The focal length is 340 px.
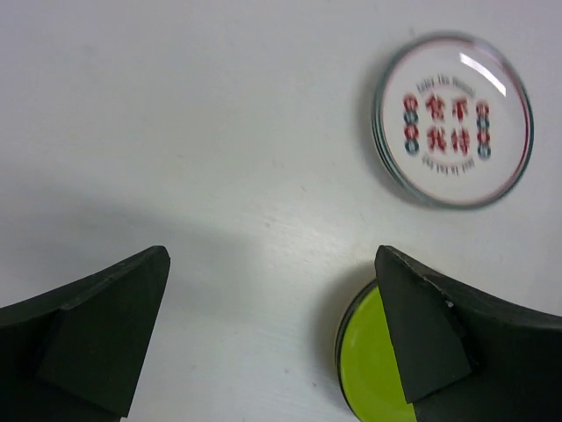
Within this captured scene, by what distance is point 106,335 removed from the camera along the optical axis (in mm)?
98

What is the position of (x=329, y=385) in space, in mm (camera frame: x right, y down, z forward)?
(43, 158, 317)

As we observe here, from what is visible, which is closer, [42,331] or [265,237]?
[42,331]

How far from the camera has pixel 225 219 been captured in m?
0.305

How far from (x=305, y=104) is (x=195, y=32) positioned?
11.8 cm

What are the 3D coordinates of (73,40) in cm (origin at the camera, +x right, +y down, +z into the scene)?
(-17.8, -14.9, 28.8)

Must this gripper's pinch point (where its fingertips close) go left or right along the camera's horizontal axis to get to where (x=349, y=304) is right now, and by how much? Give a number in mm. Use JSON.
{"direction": "right", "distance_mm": 64}

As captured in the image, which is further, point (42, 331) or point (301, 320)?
point (301, 320)

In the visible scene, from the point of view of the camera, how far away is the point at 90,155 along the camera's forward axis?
11.23 inches

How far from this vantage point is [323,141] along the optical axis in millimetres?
328

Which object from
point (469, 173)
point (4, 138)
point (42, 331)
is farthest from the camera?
point (469, 173)

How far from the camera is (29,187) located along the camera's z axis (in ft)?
0.900

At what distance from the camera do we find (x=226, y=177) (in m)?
0.308

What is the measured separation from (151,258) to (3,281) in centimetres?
22.1

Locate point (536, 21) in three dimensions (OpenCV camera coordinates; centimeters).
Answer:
(29.1, -22.4, 39.1)

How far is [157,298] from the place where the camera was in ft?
0.450

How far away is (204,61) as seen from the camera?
1.014ft

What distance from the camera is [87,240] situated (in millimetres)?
281

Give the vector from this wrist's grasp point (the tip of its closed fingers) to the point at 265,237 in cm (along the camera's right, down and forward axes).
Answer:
(-1.0, 0.3, 16.2)

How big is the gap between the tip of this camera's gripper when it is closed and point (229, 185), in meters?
0.169

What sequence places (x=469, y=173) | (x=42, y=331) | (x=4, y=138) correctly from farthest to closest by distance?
(x=469, y=173) > (x=4, y=138) > (x=42, y=331)

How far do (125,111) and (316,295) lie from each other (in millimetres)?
235

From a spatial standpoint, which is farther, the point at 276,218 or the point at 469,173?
the point at 469,173

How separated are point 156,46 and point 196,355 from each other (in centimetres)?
27.3

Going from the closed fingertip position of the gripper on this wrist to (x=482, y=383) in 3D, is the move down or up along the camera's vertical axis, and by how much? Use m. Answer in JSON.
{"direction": "down", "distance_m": 0.019}

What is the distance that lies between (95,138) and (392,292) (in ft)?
0.892

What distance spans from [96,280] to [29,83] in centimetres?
26.7
